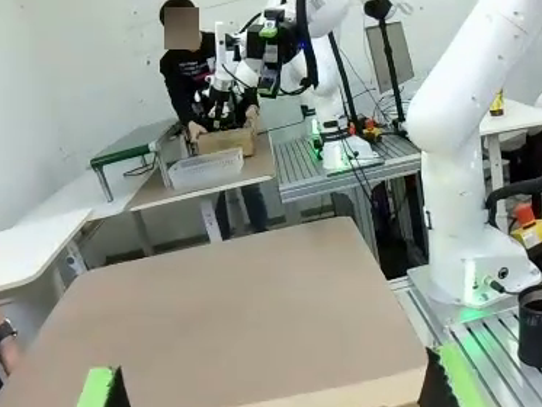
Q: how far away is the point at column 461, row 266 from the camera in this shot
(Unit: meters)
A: 0.87 meters
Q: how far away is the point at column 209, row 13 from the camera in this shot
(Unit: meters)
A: 3.11 meters
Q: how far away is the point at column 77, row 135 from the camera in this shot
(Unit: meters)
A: 3.29 meters
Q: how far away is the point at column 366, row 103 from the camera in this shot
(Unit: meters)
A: 2.72 meters
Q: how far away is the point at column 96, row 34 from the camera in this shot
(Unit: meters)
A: 3.11 meters
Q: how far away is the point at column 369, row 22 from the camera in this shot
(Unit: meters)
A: 2.38 meters
